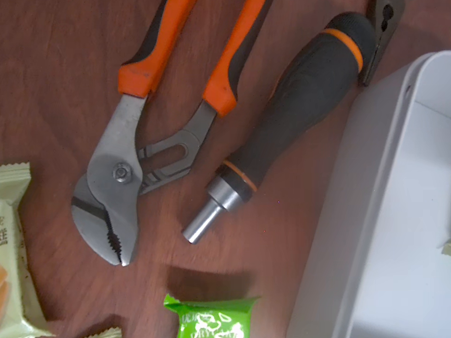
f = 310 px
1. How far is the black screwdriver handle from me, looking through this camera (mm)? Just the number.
168
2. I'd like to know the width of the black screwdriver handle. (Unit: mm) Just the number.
30
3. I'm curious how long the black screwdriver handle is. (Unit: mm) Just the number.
117
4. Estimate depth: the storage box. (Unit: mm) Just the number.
212
